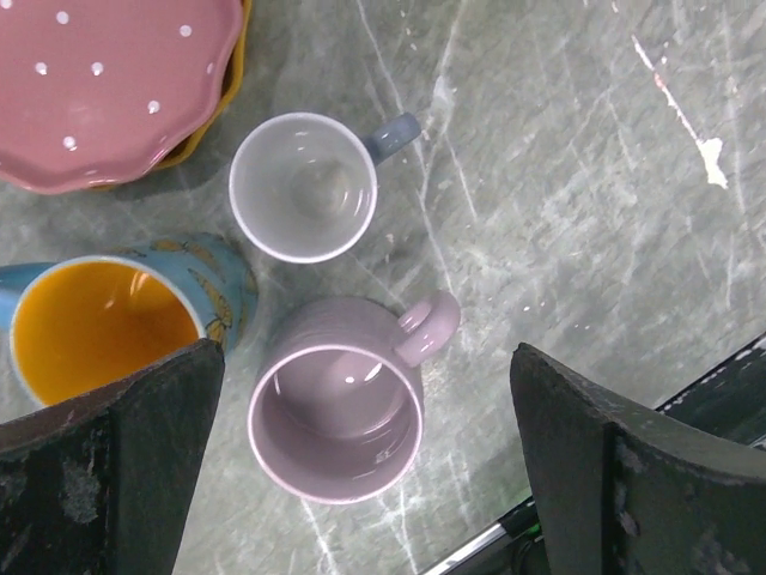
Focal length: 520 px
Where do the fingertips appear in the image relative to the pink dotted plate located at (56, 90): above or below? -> Below
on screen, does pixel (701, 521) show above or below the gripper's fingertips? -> Below
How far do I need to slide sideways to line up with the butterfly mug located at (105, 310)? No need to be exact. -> Left 143 millimetres
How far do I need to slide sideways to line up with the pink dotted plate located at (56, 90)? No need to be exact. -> Left 176 millimetres
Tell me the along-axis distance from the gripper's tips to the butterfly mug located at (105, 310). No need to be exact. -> Approximately 82 millimetres
